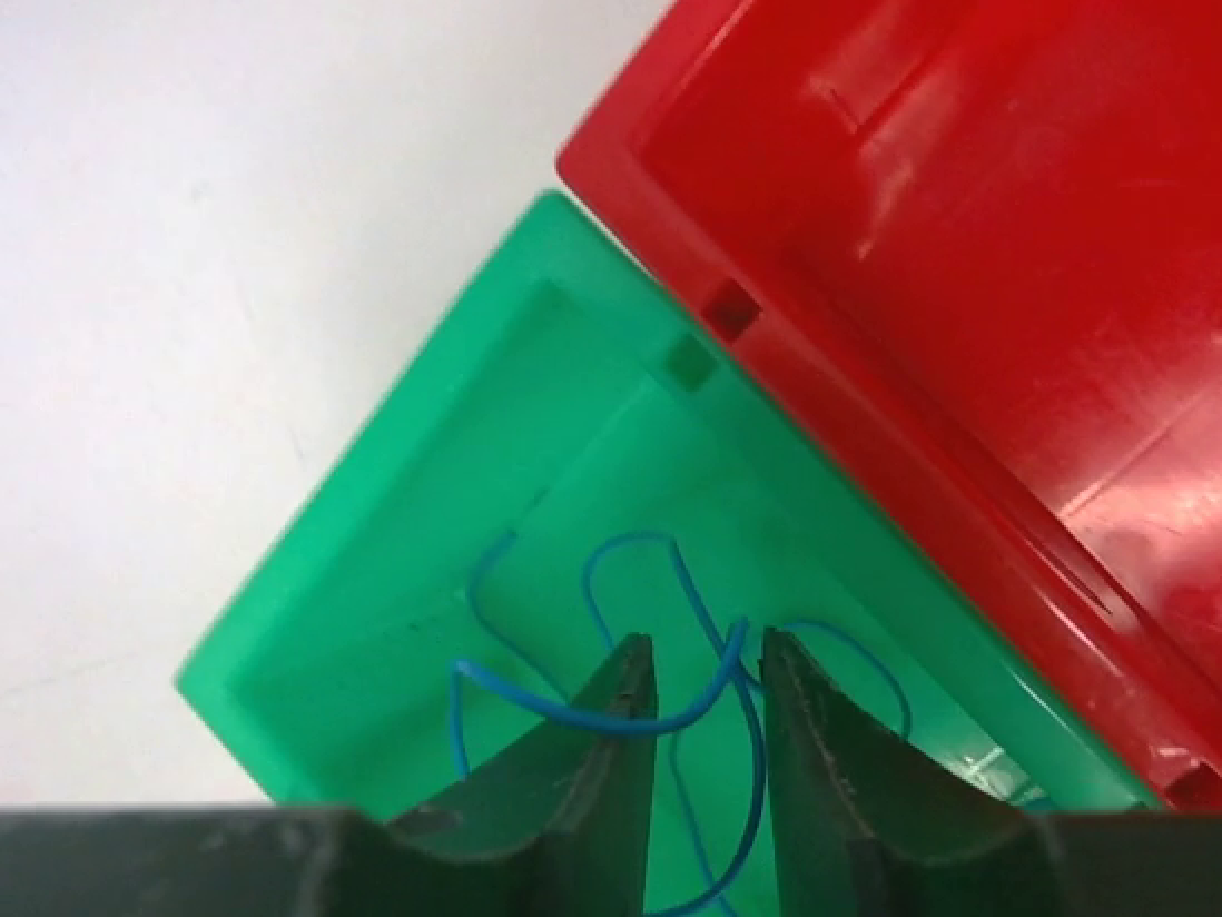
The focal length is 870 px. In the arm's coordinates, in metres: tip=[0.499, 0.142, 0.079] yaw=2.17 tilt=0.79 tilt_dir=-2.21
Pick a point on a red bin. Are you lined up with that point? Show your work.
Red bin: pixel (1069, 334)
Spot straight below the gripper: (786, 588)
Gap right in the image ≈ 0.058 m
Gap up in the image ≈ 0.057 m
Image right, in the arm's axes = (cos(yaw), sin(yaw)) = (cos(2.17), sin(2.17)) = (-0.564, 0.826)
Image up, in the arm's axes = (-sin(yaw), cos(yaw)) = (-0.826, -0.564)
Move = gap right · image right + gap up · image up = 0.058 · (-0.564, 0.826) + 0.057 · (-0.826, -0.564) = (-0.080, 0.016) m
New position = tip + move = (0.499, 0.142) + (-0.080, 0.016) = (0.419, 0.158) m
Length of the move = √((-0.080)² + 0.016²) = 0.082 m
Lined up (within 0.02 m)? 0.082 ≥ 0.02, so no
